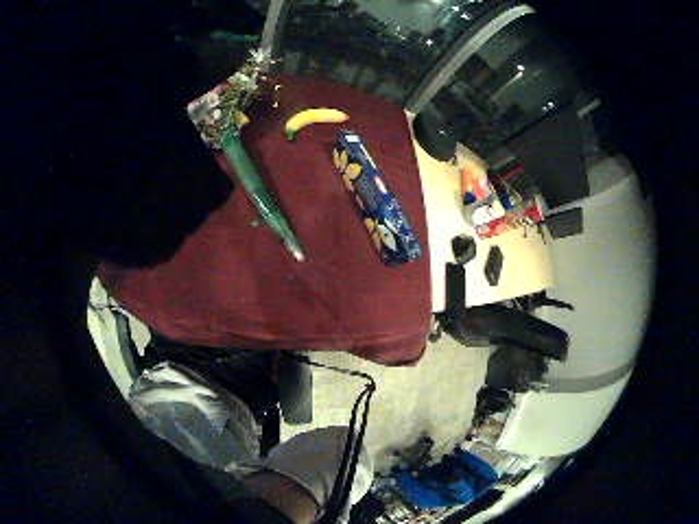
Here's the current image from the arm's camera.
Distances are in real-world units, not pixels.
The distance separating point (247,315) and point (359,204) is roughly 25.0 centimeters.
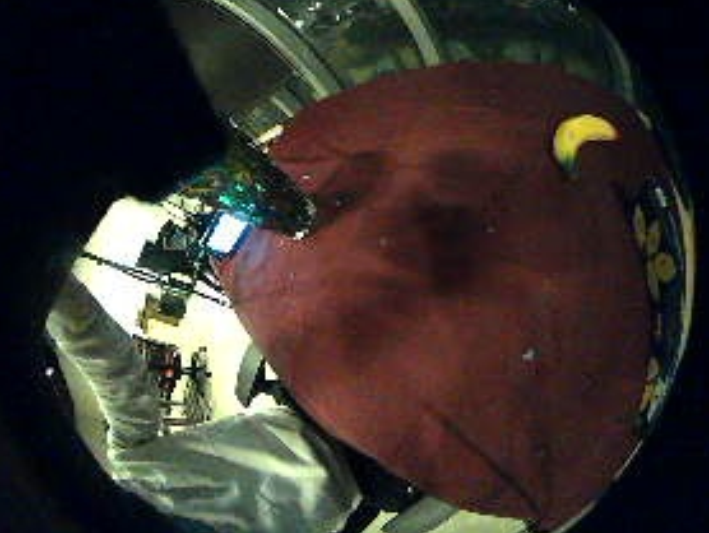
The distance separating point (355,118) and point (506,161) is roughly 40.4 centimeters.
